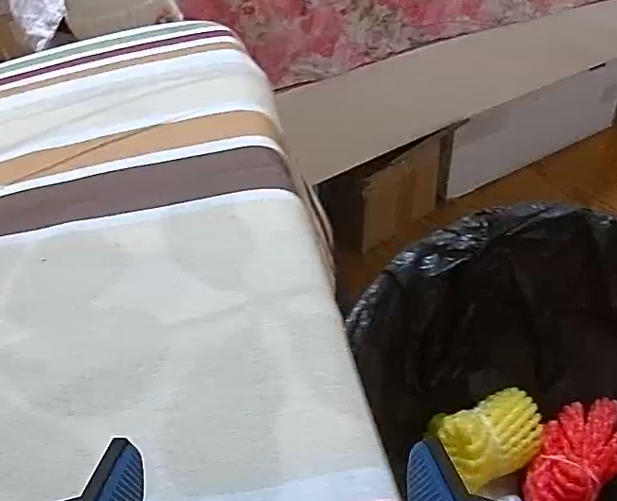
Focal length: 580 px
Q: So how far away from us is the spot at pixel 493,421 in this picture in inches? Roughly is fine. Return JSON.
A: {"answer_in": 11}
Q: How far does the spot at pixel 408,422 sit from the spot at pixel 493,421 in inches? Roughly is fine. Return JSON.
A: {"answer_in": 2}
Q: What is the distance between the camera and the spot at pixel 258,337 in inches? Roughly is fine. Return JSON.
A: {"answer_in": 7}
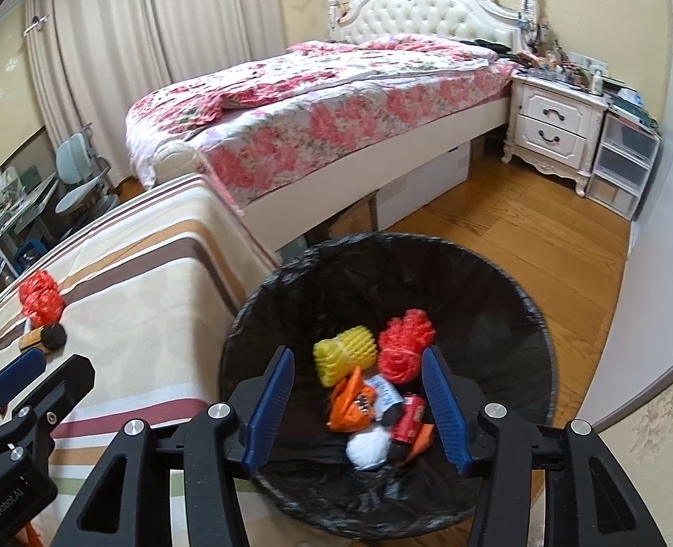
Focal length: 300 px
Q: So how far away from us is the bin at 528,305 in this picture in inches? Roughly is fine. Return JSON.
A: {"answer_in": 9}
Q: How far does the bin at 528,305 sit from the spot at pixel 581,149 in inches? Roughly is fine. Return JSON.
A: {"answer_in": 59}
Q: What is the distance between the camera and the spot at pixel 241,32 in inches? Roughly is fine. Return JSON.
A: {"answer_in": 84}
